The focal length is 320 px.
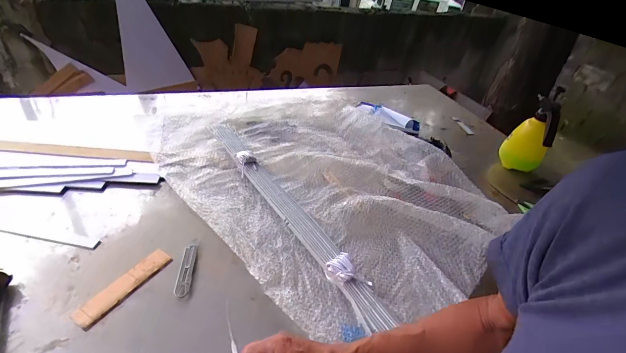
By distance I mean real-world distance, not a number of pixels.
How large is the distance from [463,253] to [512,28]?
223.4cm

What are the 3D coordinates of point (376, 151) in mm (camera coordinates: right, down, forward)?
(224, -87, 1135)

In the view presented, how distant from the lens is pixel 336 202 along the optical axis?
36.06 inches

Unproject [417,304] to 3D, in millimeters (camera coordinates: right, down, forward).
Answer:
(228, 278, 700)

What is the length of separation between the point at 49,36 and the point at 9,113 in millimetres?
446

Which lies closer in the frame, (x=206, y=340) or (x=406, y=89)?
(x=206, y=340)

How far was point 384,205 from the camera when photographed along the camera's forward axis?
893 mm

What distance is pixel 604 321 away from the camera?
0.199m

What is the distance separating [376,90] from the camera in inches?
64.56

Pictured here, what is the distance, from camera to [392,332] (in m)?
0.433

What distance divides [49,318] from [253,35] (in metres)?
1.706

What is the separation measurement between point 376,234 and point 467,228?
228 millimetres

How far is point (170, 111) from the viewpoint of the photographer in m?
1.179

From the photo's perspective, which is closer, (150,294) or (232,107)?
(150,294)

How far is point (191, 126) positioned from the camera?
3.823ft

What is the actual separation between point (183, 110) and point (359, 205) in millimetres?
773

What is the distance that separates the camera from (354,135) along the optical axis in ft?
3.906

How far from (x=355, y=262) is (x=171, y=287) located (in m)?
0.412

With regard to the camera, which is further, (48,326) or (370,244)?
(370,244)

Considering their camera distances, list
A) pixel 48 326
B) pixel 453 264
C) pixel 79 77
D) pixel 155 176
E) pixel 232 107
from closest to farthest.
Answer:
pixel 48 326 → pixel 453 264 → pixel 155 176 → pixel 232 107 → pixel 79 77

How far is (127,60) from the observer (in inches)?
69.20

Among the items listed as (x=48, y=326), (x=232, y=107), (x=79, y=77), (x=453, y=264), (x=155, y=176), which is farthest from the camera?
(x=79, y=77)

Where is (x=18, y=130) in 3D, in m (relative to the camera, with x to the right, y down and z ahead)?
(-1.434, -0.223, 1.560)
